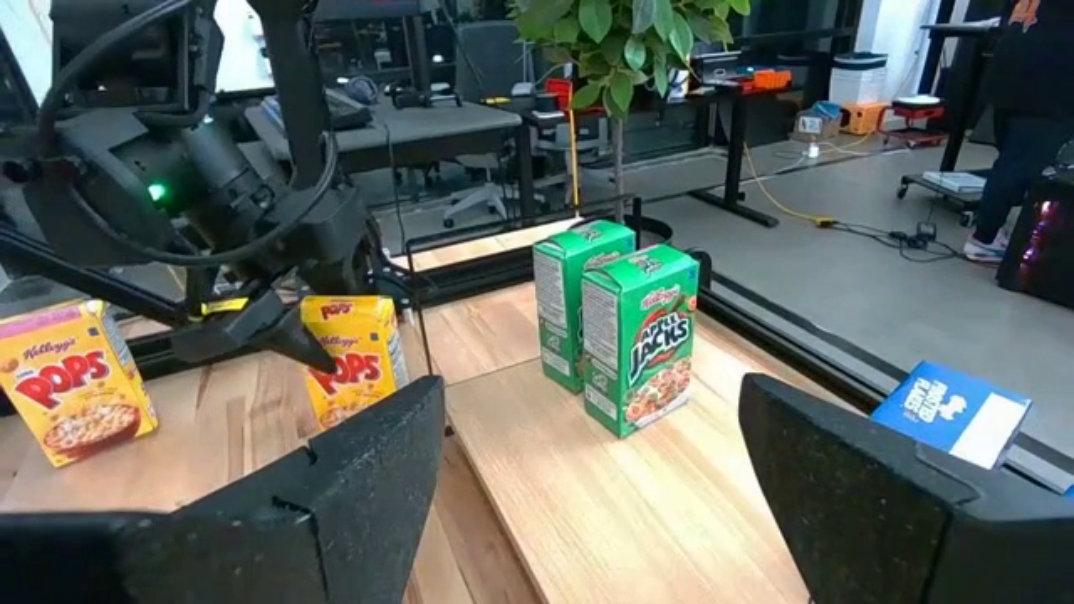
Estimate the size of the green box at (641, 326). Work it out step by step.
Real span ≈ 13.1 cm
Edges: (641, 250), (641, 426)
Span in the image = 426 − 250 = 176 px
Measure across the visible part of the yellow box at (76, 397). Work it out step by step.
Real span ≈ 13.1 cm
Edges: (42, 309), (97, 450)
Span in the image = √((97 − 42)² + (450 − 309)²) = 151 px
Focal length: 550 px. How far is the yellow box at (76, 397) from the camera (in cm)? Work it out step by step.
Distance = focal length × real span ÷ span in the image = 550 × 13.1 ÷ 151 = 47.7 cm
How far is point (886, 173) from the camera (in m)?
4.308
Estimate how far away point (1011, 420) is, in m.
0.222
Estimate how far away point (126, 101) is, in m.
0.306
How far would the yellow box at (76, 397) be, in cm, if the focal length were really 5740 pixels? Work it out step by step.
Distance = focal length × real span ÷ span in the image = 5740 × 13.1 ÷ 151 = 498.0 cm
